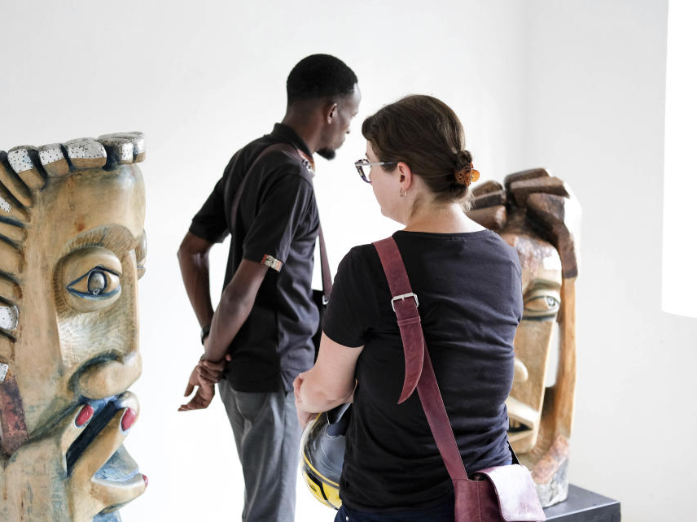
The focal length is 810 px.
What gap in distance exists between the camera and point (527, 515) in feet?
5.30

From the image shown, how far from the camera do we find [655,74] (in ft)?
12.7

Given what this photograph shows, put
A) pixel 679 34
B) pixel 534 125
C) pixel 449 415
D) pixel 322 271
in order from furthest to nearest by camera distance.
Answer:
pixel 534 125 > pixel 679 34 > pixel 322 271 > pixel 449 415

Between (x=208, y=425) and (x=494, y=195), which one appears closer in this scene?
(x=494, y=195)

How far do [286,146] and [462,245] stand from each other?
1.05 m

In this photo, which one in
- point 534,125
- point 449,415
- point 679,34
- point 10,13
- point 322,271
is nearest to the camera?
point 449,415

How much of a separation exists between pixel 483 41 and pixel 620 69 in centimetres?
85

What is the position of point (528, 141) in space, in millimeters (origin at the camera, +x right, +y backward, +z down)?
(1043, -4710, -690)

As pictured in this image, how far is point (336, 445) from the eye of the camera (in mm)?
1803

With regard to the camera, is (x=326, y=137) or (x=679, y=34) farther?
(x=679, y=34)

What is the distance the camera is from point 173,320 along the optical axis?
3.67 m

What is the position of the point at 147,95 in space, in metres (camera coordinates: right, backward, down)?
(-0.88, -3.56, -0.72)

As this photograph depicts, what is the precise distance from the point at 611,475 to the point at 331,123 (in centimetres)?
265

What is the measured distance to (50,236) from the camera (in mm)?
1785

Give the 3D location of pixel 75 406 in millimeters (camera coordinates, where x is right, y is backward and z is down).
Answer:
(-628, -1868, 336)

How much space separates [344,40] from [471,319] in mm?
2821

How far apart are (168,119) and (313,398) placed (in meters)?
2.24

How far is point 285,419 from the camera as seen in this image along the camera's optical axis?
8.08ft

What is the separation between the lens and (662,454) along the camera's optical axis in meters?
3.89

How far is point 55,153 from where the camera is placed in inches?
68.7

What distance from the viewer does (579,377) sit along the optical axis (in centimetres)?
440

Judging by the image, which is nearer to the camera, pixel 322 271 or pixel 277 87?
pixel 322 271

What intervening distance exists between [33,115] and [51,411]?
5.91 feet
